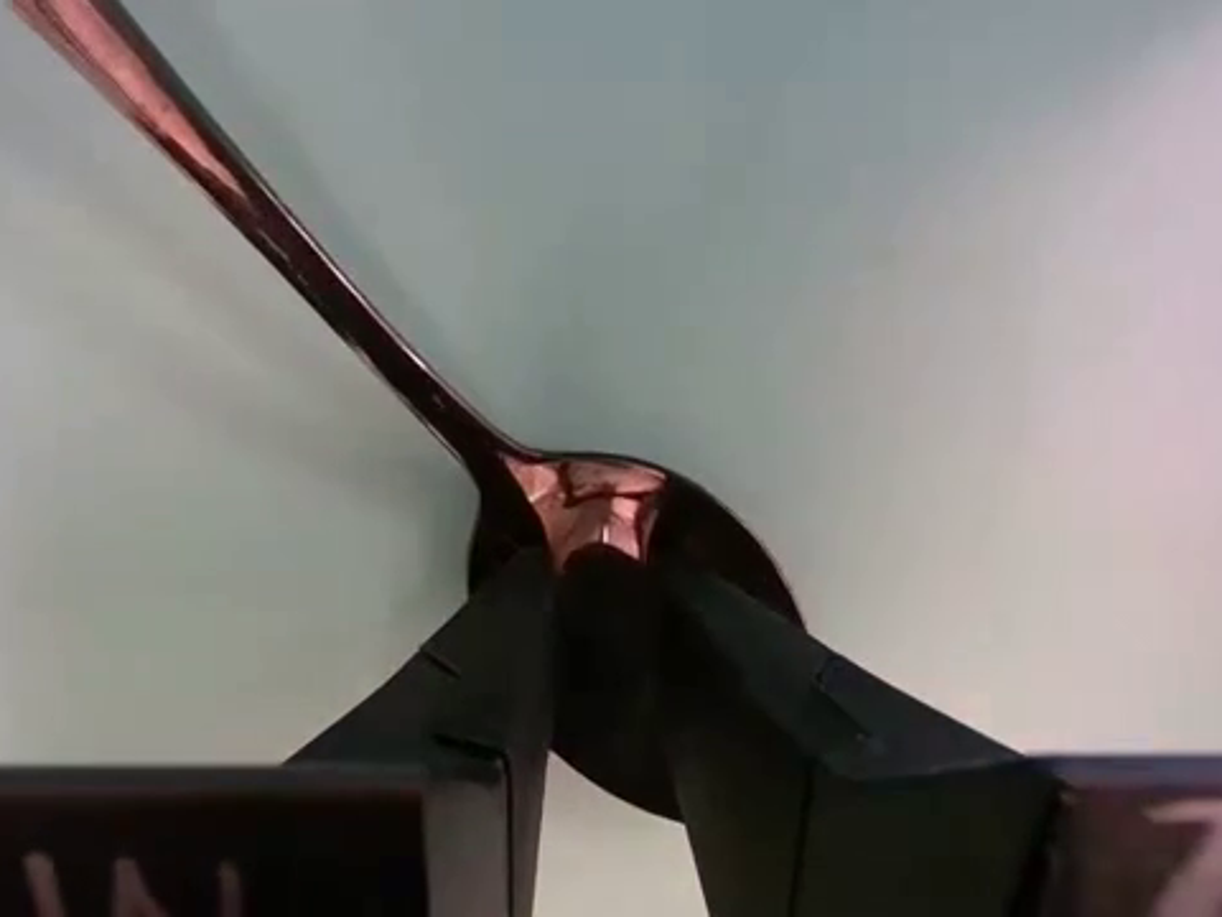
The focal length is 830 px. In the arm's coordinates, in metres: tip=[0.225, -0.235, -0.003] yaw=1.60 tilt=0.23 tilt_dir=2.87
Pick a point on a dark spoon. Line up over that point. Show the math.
Dark spoon: pixel (568, 520)
Spot straight below the gripper: (620, 596)
Gap right in the picture ~ -0.008 m
Gap up in the picture ~ 0.010 m
Picture right, in the arm's axes = (cos(yaw), sin(yaw)) = (cos(1.60), sin(1.60)) = (-0.029, 1.000)
Picture up, in the arm's axes = (-sin(yaw), cos(yaw)) = (-1.000, -0.029)
Move = gap right * picture right + gap up * picture up = -0.008 * (-0.029, 1.000) + 0.010 * (-1.000, -0.029) = (-0.010, -0.008) m
Target = tip + move = (0.225, -0.235) + (-0.010, -0.008) = (0.215, -0.243) m
Length of the move = sqrt((-0.010)**2 + (-0.008)**2) = 0.013 m
Lined up before moving (within 0.02 m)? 0.013 < 0.02, so yes
